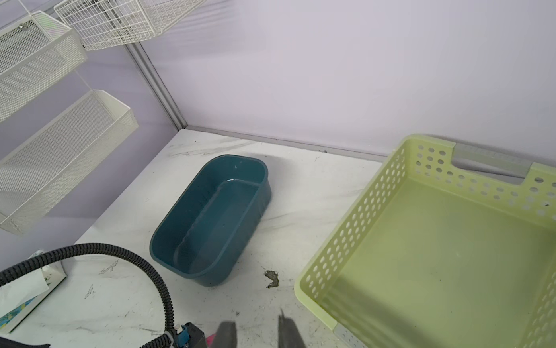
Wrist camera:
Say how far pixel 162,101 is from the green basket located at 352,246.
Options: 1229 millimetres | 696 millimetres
696 millimetres
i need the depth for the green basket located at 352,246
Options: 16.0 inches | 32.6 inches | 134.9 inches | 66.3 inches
16.0 inches
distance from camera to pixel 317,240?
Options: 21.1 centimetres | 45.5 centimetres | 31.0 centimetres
45.5 centimetres
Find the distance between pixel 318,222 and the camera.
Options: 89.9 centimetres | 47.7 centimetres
47.7 centimetres
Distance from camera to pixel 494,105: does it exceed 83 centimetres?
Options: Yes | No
No
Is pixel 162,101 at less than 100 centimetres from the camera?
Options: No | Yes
Yes
